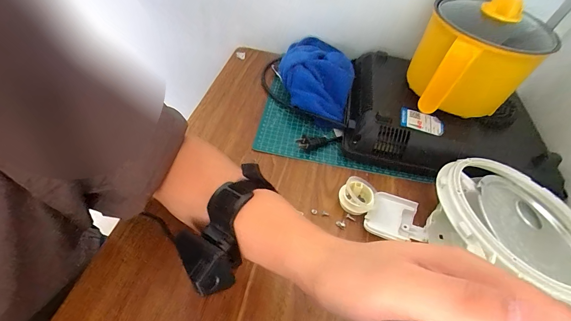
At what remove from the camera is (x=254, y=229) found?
0.232 metres

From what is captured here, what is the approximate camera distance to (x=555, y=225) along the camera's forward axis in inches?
15.72

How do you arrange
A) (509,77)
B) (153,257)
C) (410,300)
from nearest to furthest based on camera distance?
(410,300) < (153,257) < (509,77)

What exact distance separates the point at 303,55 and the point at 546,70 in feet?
1.400

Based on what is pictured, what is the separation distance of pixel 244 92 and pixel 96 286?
0.400m

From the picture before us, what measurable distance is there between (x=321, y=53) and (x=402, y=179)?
10.70 inches

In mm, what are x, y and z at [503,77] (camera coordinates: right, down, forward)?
(283, -107, 386)

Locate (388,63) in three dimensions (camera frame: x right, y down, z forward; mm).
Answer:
(201, -189, 579)

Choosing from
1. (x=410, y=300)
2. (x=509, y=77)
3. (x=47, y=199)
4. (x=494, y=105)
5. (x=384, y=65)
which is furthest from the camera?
(x=384, y=65)

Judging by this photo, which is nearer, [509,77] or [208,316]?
[208,316]

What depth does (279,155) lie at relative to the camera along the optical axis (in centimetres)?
45.4

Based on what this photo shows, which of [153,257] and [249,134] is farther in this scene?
[249,134]

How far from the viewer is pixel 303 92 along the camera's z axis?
52.4 centimetres

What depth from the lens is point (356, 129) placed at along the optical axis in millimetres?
472

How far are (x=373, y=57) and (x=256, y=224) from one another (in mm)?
484

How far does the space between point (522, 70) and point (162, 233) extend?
499mm

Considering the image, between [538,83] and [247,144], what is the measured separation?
0.545 m

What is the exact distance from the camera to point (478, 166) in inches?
16.28

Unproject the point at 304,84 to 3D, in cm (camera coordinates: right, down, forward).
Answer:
(3.3, -13.3, 52.0)

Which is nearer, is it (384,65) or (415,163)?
(415,163)

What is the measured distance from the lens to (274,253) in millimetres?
217

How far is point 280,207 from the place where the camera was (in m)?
0.236

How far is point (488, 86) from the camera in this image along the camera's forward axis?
1.291 feet
